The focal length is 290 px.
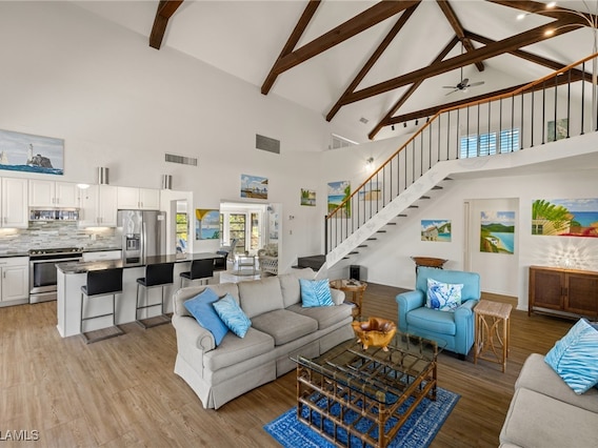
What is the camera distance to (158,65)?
583 centimetres

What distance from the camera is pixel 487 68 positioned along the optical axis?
763 centimetres

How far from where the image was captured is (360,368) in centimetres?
250

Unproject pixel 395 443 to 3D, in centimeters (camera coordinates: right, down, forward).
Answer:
(74, 168, 220)

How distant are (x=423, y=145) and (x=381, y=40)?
2.92 meters

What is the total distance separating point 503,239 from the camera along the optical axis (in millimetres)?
6570

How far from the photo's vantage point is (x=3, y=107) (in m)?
4.48

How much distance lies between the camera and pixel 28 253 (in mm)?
5717

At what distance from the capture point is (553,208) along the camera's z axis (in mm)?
5300

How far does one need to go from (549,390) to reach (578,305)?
391 centimetres

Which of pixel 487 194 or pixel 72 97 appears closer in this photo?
pixel 72 97

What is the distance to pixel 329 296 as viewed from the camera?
4.08 meters

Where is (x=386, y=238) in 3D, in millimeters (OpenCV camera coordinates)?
(2344, 377, 7636)

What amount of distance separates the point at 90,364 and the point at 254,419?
226 cm

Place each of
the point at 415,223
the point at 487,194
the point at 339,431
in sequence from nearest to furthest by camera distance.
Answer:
1. the point at 339,431
2. the point at 487,194
3. the point at 415,223

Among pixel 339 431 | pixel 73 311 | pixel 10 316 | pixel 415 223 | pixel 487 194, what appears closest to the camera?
pixel 339 431

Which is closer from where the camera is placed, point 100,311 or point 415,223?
point 100,311

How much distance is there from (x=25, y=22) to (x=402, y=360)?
709 cm

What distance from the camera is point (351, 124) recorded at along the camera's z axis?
966 centimetres

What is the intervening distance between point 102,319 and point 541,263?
774 cm

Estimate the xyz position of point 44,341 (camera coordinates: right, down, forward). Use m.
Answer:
(-3.50, 1.62, 4.04)

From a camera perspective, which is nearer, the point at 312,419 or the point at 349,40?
the point at 312,419

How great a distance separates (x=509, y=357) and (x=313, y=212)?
628 cm
